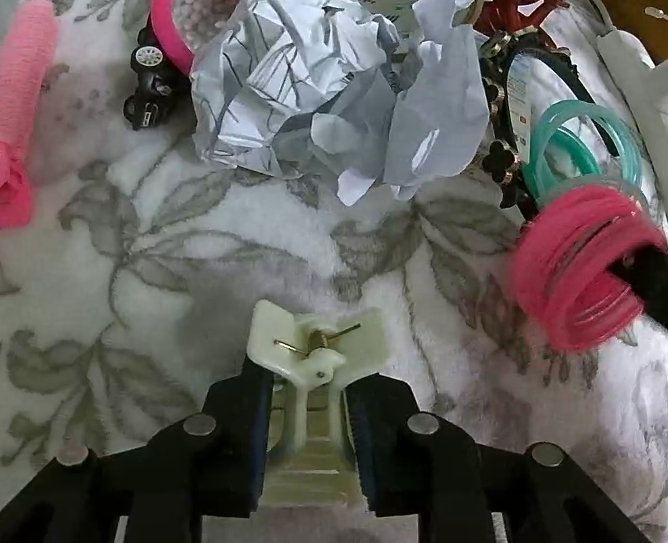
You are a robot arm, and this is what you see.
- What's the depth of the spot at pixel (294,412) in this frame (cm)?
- Roughly 9.8 centimeters.
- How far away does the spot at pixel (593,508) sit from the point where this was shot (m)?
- 0.056 meters from the camera.
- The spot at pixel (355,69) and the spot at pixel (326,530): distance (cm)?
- My estimate is 16.6 centimeters.
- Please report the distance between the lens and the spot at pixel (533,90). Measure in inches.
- 9.2 inches, roughly.
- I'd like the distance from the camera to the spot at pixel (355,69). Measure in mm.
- Roughly 126 millimeters from the viewpoint.
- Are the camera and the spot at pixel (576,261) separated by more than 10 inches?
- No.
